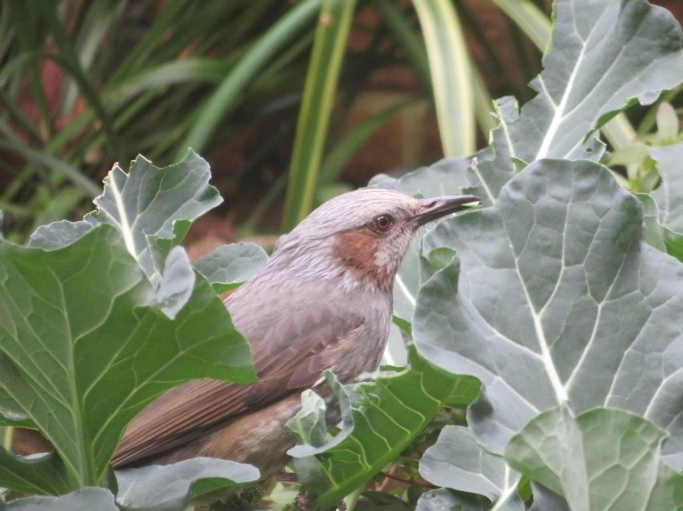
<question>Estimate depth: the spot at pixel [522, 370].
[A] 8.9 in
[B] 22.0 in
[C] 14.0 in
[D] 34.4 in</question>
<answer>C</answer>
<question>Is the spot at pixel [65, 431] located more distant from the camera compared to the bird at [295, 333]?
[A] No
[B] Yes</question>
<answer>A</answer>
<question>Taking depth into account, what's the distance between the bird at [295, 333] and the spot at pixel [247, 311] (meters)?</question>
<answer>0.019 m</answer>
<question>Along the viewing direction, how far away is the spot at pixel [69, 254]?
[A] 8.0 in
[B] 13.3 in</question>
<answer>B</answer>
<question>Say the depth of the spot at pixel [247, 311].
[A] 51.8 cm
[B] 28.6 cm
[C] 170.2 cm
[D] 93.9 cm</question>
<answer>A</answer>
